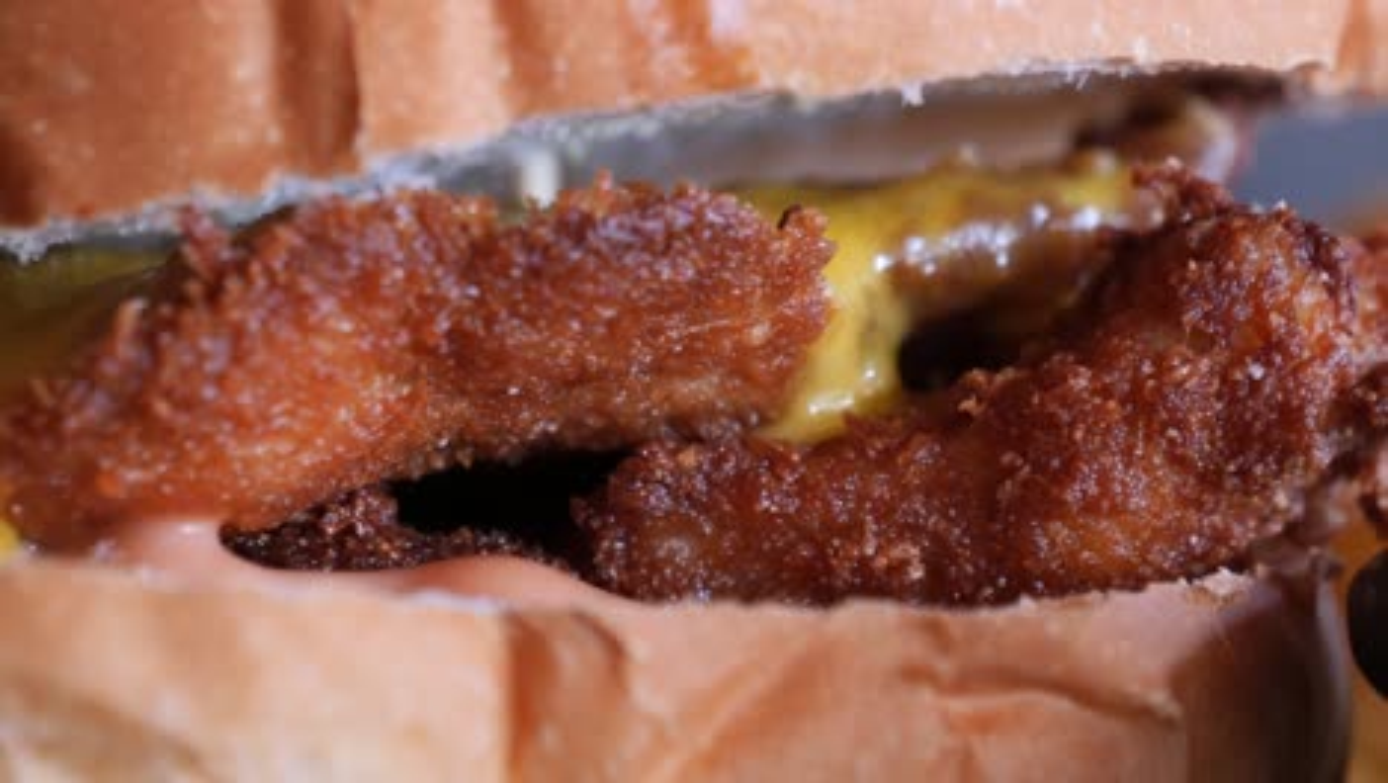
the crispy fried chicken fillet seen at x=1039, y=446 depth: 196mm
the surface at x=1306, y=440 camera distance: 197mm
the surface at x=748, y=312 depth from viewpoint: 192mm
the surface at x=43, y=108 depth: 173mm
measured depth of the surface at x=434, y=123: 174mm
